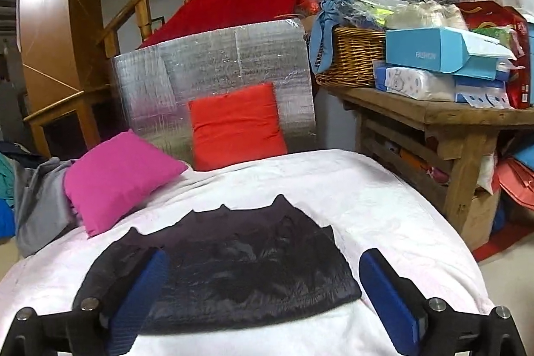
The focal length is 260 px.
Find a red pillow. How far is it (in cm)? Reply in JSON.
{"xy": [235, 127], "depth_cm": 107.9}
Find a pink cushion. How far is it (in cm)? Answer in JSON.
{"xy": [124, 168], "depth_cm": 75.8}
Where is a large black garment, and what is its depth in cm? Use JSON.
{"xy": [264, 266], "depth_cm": 41.5}
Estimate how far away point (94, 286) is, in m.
0.396
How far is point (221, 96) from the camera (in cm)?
114.9
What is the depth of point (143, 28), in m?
1.068
